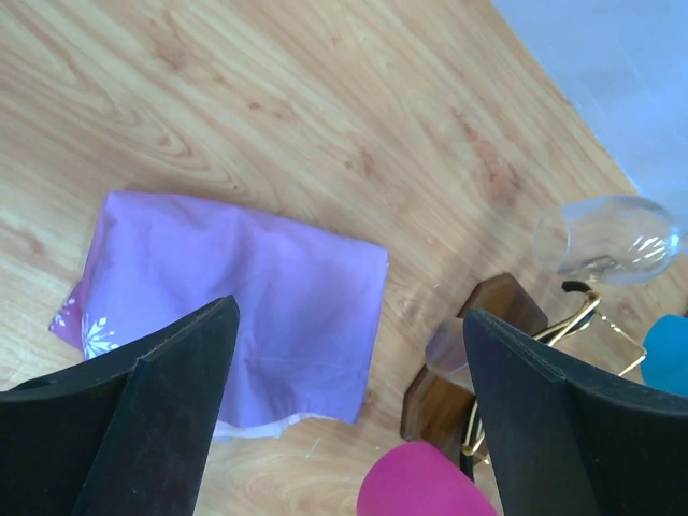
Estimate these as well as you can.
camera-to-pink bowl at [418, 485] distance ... 26.9 cm.
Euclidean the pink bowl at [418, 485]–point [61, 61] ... 37.4 cm.
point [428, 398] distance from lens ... 42.5 cm.
